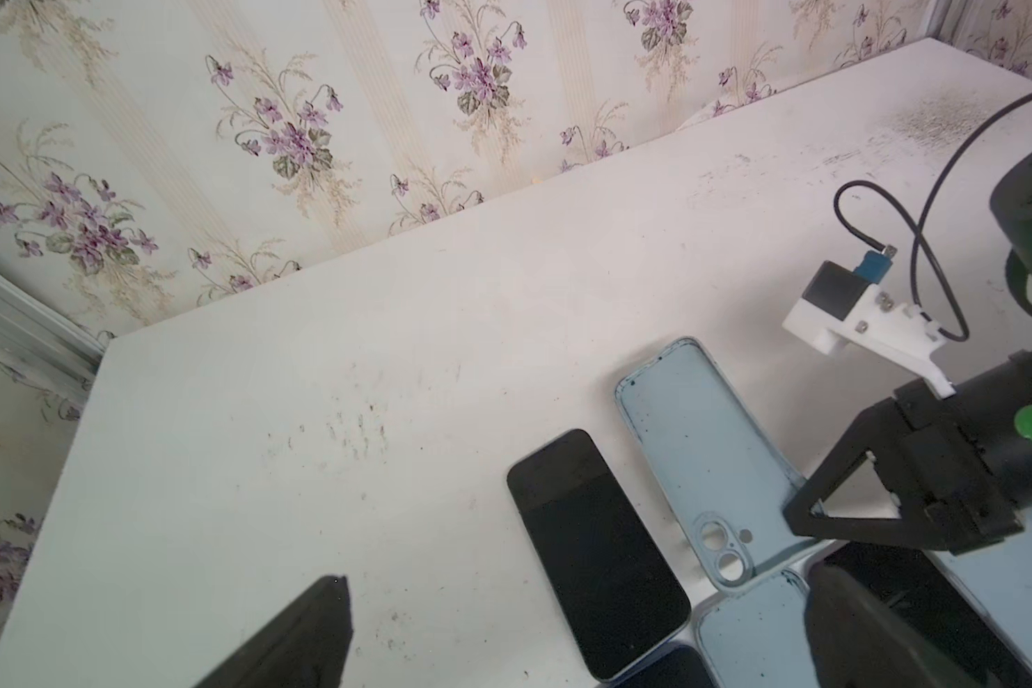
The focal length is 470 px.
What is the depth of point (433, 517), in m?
0.353
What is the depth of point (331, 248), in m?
0.578
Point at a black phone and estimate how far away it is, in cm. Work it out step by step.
Pixel: (620, 594)
Edge pixels: (549, 580), (641, 523)
Size in the image = √((641 - 549)² + (580 - 523)²) = 108 px
Physical size ≈ 7.0 cm
Depth = focal length × physical size / size in the image = 470 × 7.0 / 108 = 30.5 cm
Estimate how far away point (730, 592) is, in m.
0.276
